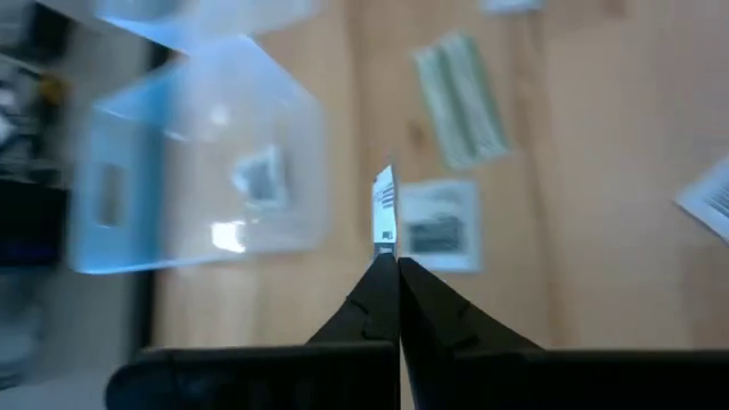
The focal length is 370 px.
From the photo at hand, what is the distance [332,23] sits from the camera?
0.30 meters

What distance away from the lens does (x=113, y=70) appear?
2081mm

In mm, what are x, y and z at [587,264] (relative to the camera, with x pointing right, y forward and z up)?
(116, 194, -30)

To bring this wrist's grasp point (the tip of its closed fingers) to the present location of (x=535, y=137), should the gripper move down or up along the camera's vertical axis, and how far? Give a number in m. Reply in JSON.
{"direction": "up", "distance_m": 0.061}

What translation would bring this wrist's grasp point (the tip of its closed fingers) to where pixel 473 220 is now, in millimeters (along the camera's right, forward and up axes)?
(54, 116, 12)

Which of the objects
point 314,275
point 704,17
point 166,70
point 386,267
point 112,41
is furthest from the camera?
point 112,41

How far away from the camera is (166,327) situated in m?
0.35

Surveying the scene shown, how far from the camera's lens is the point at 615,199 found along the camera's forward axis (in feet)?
0.63

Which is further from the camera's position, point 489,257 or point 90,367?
point 90,367

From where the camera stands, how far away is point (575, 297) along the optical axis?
195 mm

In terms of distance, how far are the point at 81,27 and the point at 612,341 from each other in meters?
3.12

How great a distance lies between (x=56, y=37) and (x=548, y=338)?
319.6 centimetres

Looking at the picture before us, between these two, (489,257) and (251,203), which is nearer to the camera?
(489,257)

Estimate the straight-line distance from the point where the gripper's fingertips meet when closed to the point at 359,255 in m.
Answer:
0.15

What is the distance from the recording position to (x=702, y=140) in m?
0.18

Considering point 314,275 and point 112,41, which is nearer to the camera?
point 314,275

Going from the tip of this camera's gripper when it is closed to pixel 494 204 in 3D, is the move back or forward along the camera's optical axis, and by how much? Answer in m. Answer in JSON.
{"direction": "forward", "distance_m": 0.112}

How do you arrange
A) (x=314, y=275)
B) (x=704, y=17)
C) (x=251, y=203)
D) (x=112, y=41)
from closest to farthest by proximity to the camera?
(x=704, y=17)
(x=314, y=275)
(x=251, y=203)
(x=112, y=41)

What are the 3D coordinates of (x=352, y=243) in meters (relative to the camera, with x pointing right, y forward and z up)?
(-0.011, 0.264, -0.025)

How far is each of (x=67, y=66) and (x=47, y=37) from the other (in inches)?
7.43

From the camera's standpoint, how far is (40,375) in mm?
2067

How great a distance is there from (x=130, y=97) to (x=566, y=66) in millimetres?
311

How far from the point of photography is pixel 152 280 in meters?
0.36

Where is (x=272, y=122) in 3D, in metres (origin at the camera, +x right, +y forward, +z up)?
(-0.081, 0.316, 0.073)

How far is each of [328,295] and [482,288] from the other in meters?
0.11

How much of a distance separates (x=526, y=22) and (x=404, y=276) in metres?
0.21

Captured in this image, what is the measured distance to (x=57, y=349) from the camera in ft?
6.64
